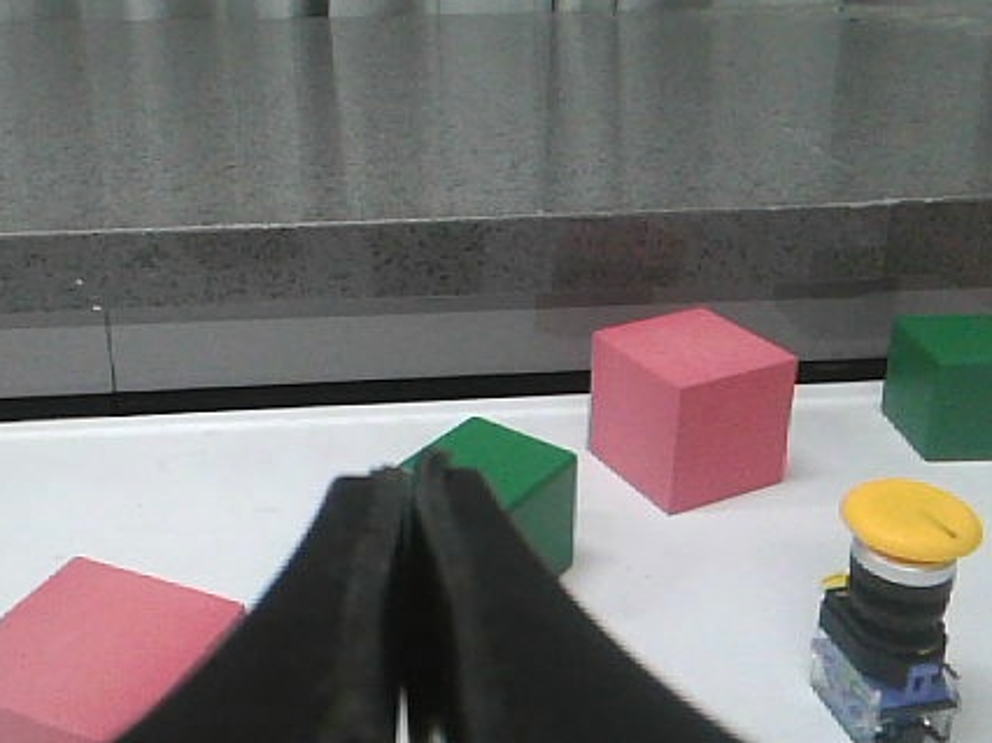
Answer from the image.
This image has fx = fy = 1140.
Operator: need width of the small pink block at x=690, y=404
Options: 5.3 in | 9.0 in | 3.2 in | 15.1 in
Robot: 3.2 in
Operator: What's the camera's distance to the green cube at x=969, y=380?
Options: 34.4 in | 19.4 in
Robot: 19.4 in
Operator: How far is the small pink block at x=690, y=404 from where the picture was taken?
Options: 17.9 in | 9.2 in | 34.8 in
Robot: 17.9 in
